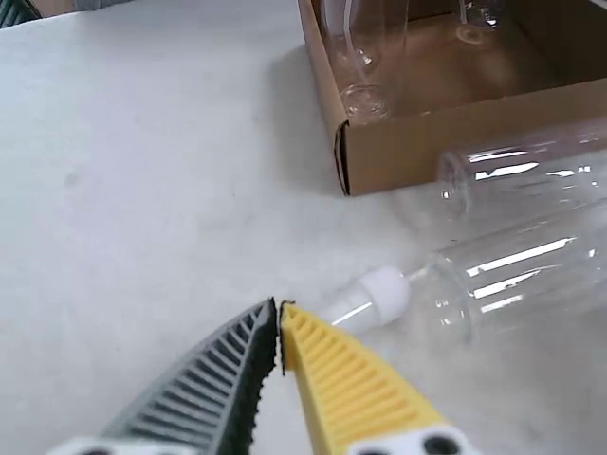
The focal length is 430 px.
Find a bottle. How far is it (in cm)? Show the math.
Pixel: (484, 286)
Opposite edges: (459, 243), (486, 336)
Apparent size = √((486 − 459)² + (336 − 243)²) = 97 px
Physical size ≈ 5.4 cm
Distance from the camera = focal length × physical size ÷ apparent size = 430 × 5.4 ÷ 97 = 23.9 cm
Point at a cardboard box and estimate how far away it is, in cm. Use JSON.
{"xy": [541, 75], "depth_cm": 33.8}
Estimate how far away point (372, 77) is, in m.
0.343
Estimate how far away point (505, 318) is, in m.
0.221
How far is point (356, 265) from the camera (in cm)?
24.7
